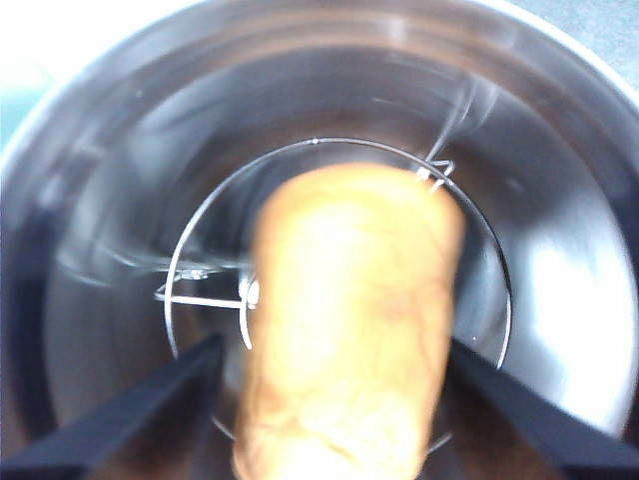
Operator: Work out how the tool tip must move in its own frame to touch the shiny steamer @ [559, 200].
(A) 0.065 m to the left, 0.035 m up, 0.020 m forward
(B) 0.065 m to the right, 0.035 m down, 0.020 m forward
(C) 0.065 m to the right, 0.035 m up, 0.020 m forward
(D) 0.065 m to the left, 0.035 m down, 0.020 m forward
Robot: C
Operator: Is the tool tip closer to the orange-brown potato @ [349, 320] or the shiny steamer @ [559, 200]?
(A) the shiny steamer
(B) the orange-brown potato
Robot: B
